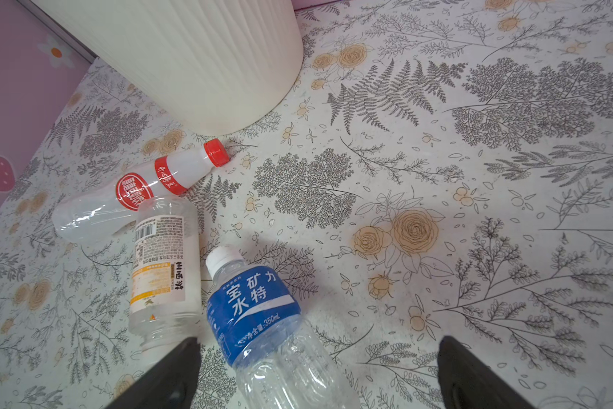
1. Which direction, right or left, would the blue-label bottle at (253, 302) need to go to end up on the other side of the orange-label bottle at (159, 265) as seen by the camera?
left
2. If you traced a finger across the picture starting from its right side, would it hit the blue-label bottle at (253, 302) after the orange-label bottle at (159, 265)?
no
